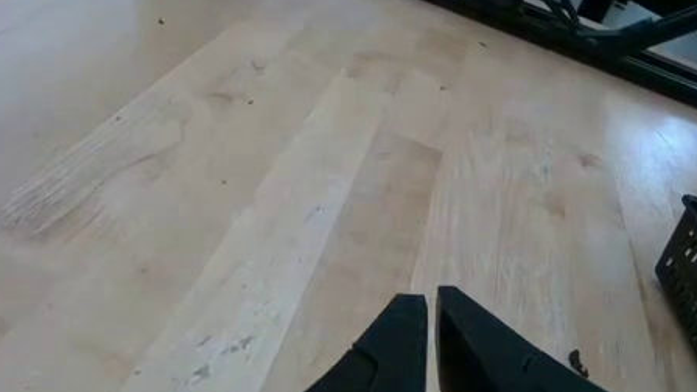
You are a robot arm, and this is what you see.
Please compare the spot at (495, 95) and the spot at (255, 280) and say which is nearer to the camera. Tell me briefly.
Going with the spot at (255, 280).
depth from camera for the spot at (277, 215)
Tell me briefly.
Roughly 10.7 inches.
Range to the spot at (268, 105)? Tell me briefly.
13.6 inches from the camera.
